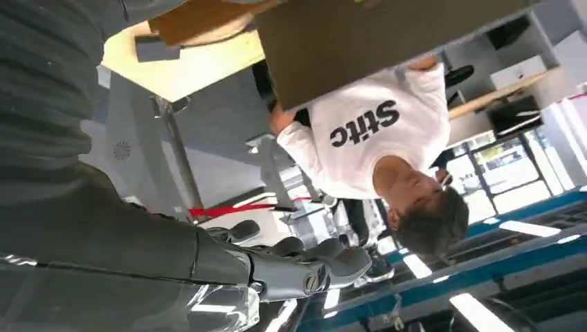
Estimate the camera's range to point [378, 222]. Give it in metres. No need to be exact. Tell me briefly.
About 2.0 metres from the camera.
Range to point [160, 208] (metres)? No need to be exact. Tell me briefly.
1.4 metres from the camera.
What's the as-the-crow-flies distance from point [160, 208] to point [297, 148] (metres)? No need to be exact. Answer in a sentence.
It comes to 0.7 metres.
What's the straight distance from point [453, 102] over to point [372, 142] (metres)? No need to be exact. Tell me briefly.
Around 1.9 metres.
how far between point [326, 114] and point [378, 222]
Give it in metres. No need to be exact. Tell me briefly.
Best guess: 1.2 metres.
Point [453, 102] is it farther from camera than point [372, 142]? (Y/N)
Y
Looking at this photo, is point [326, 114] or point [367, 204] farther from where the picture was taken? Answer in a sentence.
Point [367, 204] lies farther out.
